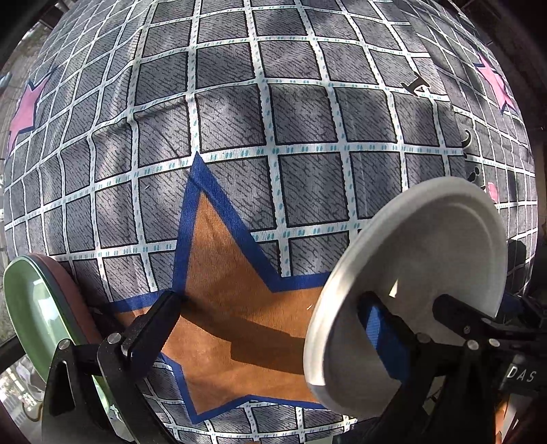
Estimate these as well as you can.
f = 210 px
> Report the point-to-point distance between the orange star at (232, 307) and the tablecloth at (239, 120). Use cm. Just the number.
10.7
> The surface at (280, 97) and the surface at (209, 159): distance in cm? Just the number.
5.4
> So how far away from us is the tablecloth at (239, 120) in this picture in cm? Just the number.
10.3
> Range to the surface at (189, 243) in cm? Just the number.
11.1
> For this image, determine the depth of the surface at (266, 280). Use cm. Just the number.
11.6
